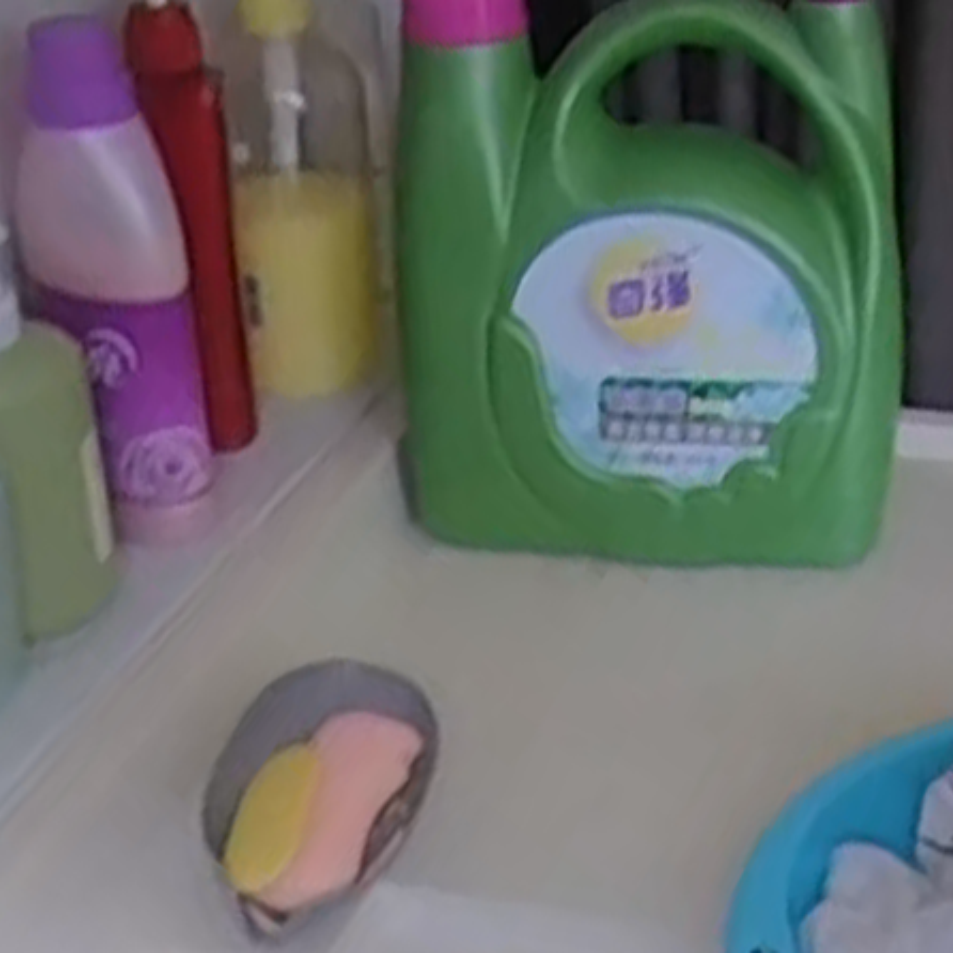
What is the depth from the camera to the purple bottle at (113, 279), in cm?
75.4
